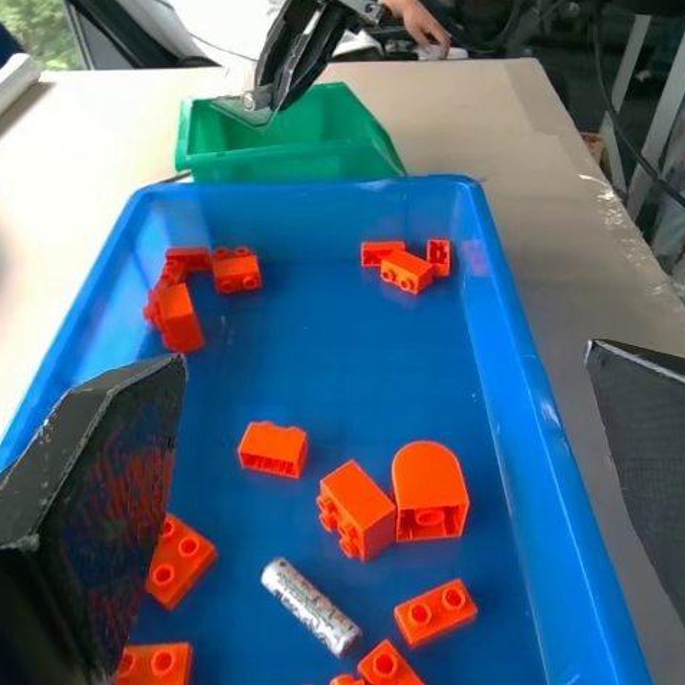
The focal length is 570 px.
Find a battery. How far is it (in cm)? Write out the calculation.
Pixel: (280, 578)
Opposite edges: (267, 564), (351, 645)
Span in the image = sqrt((351 - 267)**2 + (645 - 564)**2) = 117 px
Real span ~ 4.5 cm
Distance = focal length * real span / span in the image = 570 * 4.5 / 117 = 21.9 cm
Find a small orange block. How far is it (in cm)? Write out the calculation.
Pixel: (356, 511)
Opposite edges: (327, 475), (384, 547)
Span in the image = sqrt((384 - 327)**2 + (547 - 475)**2) = 92 px
Real span ~ 3.9 cm
Distance = focal length * real span / span in the image = 570 * 3.9 / 92 = 24.2 cm
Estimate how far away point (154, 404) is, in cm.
8.4
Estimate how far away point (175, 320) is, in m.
0.320
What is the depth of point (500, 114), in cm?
55.9
